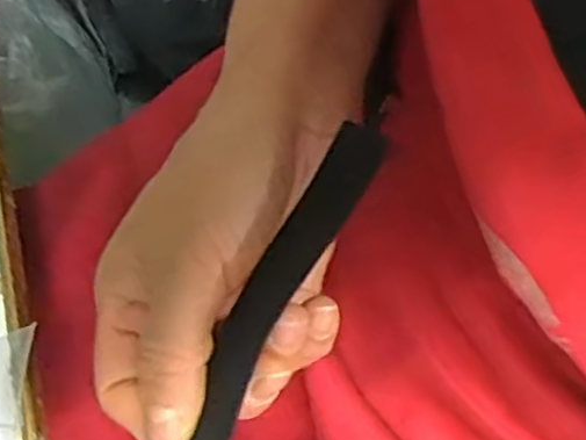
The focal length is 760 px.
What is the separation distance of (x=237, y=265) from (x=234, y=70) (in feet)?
0.22

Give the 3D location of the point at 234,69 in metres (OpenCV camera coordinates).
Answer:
(-0.019, -0.050, 0.253)

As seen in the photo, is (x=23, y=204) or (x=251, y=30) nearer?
(x=251, y=30)

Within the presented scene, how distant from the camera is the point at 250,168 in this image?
236 millimetres

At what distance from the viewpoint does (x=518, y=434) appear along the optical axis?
0.30 metres

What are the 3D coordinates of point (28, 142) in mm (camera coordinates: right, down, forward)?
(-238, -70, 700)

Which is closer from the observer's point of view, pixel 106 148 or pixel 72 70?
pixel 106 148

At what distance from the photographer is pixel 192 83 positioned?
18.43 inches

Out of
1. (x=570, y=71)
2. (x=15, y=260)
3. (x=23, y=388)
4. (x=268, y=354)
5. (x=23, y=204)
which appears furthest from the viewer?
(x=23, y=204)

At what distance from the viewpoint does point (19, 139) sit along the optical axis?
69.6 cm

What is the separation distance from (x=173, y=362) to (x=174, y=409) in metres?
0.02

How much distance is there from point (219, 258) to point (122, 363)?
0.193 feet

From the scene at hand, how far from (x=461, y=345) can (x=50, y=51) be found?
547 mm

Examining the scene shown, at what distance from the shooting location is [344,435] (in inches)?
14.31

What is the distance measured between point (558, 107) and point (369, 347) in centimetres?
16.7

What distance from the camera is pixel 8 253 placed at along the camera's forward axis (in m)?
0.37

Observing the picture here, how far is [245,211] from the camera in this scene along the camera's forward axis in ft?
0.77

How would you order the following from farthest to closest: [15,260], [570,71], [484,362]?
[15,260], [484,362], [570,71]

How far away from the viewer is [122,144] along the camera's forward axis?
0.46 metres

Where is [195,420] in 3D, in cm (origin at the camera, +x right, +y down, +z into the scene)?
(-3.1, 6.3, 23.6)

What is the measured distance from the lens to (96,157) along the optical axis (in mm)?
457

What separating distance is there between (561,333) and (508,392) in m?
0.09
